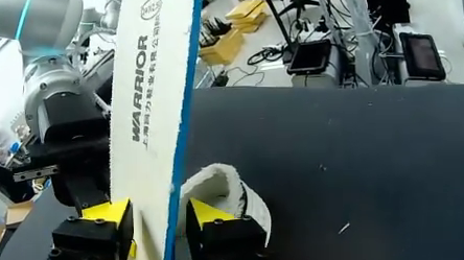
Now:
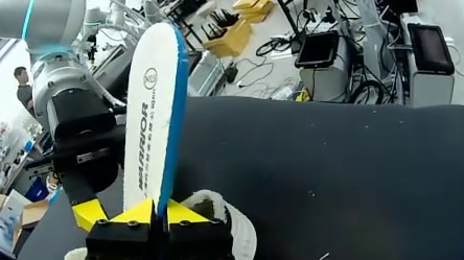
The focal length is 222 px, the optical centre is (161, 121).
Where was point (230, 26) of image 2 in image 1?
[222, 35]
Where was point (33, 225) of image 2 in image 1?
[17, 225]
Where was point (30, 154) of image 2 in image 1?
[17, 155]
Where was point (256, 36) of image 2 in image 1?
[248, 45]
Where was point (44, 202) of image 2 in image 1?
[29, 202]
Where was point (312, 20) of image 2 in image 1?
[305, 29]
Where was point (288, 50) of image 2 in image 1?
[280, 60]
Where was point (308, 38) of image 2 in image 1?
[301, 46]
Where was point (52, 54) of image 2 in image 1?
moved
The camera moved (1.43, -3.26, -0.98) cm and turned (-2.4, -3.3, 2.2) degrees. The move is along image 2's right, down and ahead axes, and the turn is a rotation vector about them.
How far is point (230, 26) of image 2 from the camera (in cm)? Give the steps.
In image 1: (222, 35)
Lens distortion: too large to triangulate
Depth ≈ 207.3 cm
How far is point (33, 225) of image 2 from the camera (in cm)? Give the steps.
In image 1: (17, 225)
Lens distortion: too large to triangulate
Depth ≈ 105.3 cm
